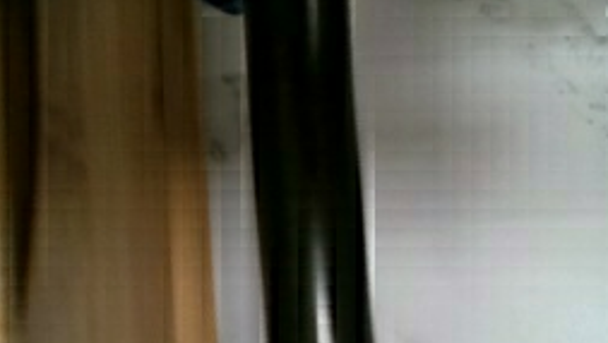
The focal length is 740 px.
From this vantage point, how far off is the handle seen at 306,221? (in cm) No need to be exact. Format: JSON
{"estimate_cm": 14}

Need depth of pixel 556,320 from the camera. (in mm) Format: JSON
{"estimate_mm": 215}

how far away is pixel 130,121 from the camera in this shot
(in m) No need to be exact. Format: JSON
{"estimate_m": 0.18}

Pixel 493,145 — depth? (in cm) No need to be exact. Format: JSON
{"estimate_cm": 22}

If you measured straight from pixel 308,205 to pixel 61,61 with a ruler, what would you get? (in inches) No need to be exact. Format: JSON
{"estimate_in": 2}

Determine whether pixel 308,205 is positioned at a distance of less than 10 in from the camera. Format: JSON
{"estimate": true}

